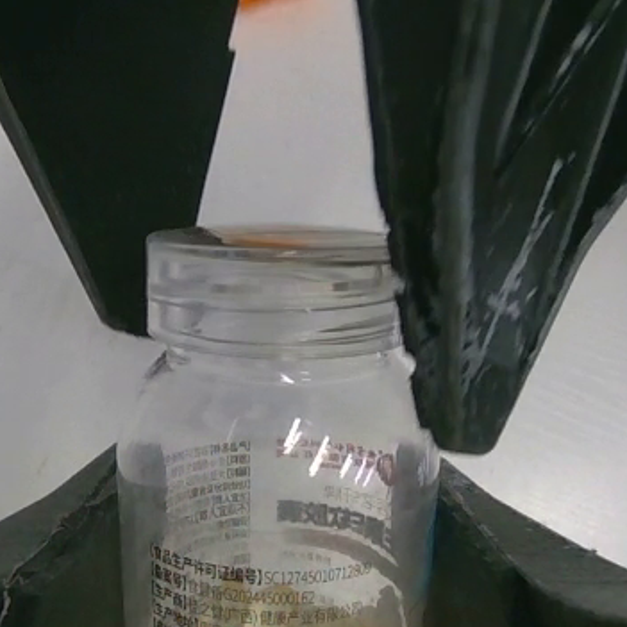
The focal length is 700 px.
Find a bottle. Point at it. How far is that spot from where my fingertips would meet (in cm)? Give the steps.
Where the fingertips would meet: pixel (278, 456), depth ≈ 14.9 cm
Bottle: pixel (279, 461), depth ≈ 9.0 cm
Forward = object depth − fingertip depth = 9.0 − 14.9 = -5.9 cm
Right of the fingertips ≈ 0.0 cm
Down from the fingertips ≈ -0.7 cm
Distance = √(forward² + right² + down²) = √((-5.9)² + 0.0² + (-0.7)²) = 5.9 cm
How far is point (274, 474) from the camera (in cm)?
9.0
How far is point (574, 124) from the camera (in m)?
0.074
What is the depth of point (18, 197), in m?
0.317
